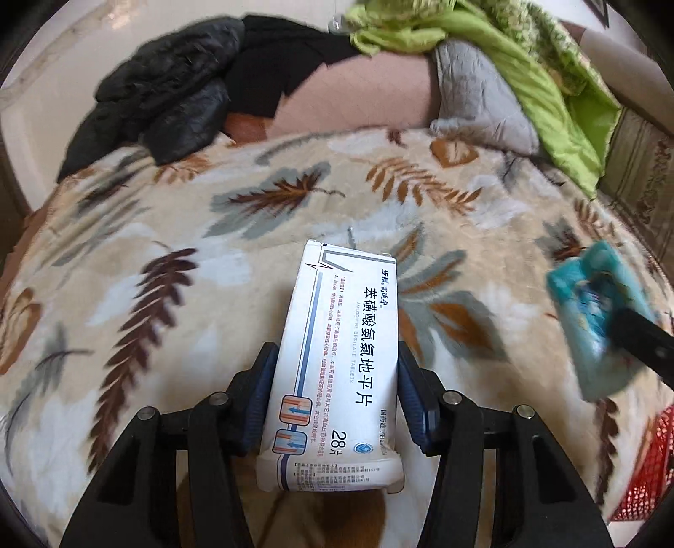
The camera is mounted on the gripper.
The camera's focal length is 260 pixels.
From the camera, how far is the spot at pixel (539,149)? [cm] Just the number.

39.1

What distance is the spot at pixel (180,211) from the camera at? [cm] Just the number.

25.7

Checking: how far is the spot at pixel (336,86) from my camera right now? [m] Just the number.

0.419

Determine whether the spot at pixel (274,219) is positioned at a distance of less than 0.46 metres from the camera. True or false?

true

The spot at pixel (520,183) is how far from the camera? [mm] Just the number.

338

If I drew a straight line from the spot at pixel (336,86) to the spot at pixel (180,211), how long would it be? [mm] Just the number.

398

